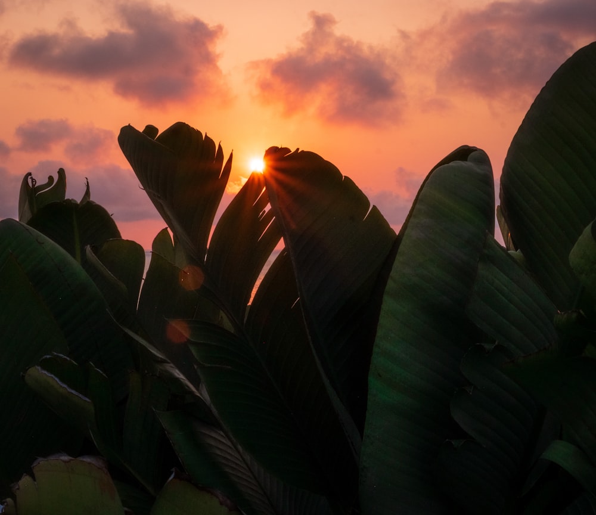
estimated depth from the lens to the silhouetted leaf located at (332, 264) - 232.4 cm
